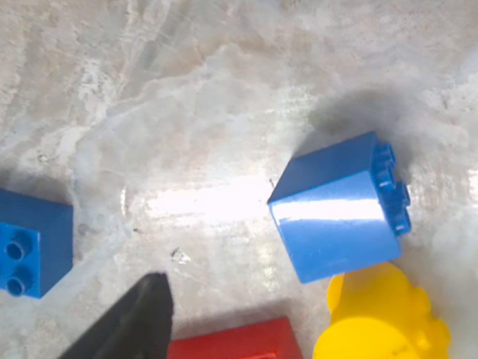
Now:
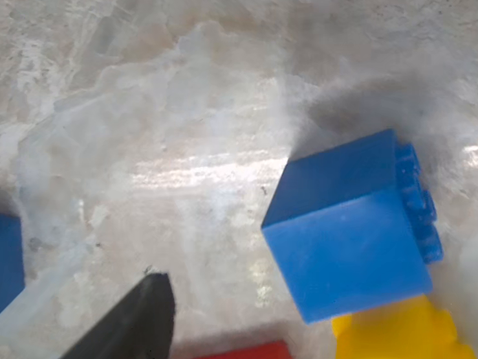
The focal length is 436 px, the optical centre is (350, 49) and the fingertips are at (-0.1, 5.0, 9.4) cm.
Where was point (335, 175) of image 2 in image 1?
[328, 168]
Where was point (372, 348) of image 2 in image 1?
[358, 307]
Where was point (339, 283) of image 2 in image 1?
[328, 251]
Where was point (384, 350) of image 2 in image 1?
[367, 309]
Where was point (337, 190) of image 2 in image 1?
[328, 176]
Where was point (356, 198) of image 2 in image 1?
[340, 179]
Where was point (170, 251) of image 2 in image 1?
[194, 235]
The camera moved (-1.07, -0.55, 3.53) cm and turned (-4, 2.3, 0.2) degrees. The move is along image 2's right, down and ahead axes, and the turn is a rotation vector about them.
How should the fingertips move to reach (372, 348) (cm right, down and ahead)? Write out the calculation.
Same point in image 1: (358, 307)
Lens distortion: small
Without the rotation = (358, 307) rotated by (4, -2.3, -0.2) degrees = (341, 267)
Shift in y = 267 - 348 = -81 px
Pixels from centre = 267 - 49 = 218 px
Depth = (focal length * move down - pixels from centre * move ahead) / shift = (436 * (-0.55) - 218 * 3.53) / (-81) = (-239.8 - 769.54) / (-81) = -1009.34 / (-81) = 12.5 cm
Right of the camera: about 0.7 cm
Down from the camera: about 8.1 cm
Offset = (right, down, depth) - fingertips = (0.7, 8.1, 12.5) - (-0.1, 5.0, 9.4) = (0.8, 3.1, 3.1) cm
Is that point where the fingertips would close? no
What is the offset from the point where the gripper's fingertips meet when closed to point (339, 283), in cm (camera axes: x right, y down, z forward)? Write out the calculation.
Same point in image 1: (328, 251)
Lens distortion: small
Without the rotation = (328, 251) rotated by (4, -2.3, -0.2) degrees = (312, 216)
Shift in y = 216 - 283 = -67 px
Pixels from centre = 216 - 49 = 167 px
Depth = (focal length * move down - pixels from centre * move ahead) / shift = (436 * (-0.55) - 167 * 3.53) / (-67) = (-239.8 - 589.51) / (-67) = -829.31 / (-67) = 12.4 cm
Right of the camera: about -0.3 cm
Down from the camera: about 6.2 cm
Offset = (right, down, depth) - fingertips = (-0.3, 6.2, 12.4) - (-0.1, 5.0, 9.4) = (-0.2, 1.2, 3.0) cm
Is that point where the fingertips would close? no
